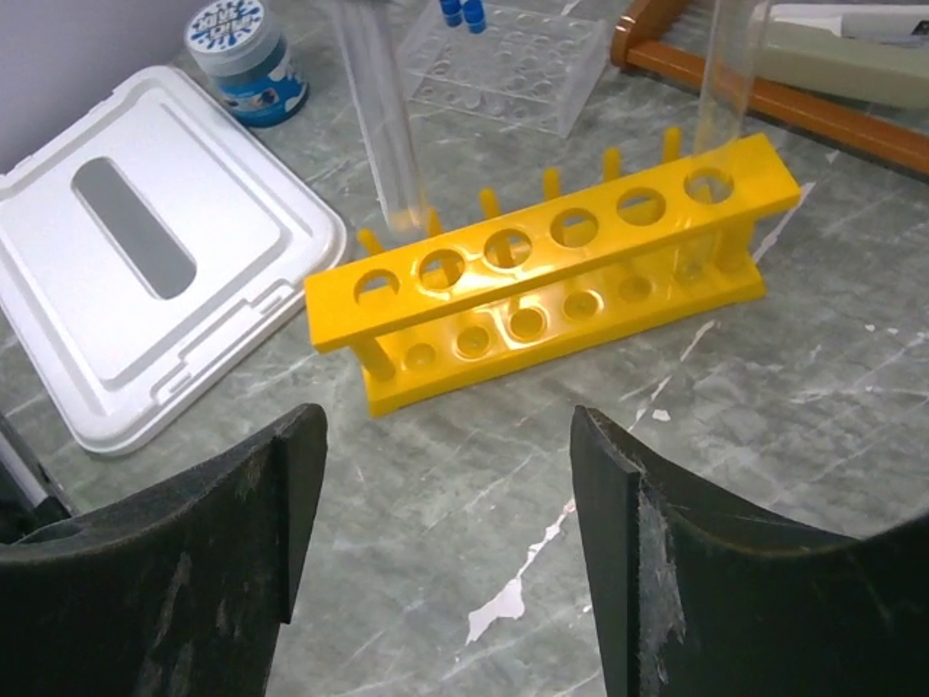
### Which way must the white storage-box lid move to reach the yellow test-tube rack at column 574, row 272, left or right?
right

### Seen from the camera, does the yellow test-tube rack at column 574, row 272 have to move closer or farther to get over to the white storage-box lid?
farther

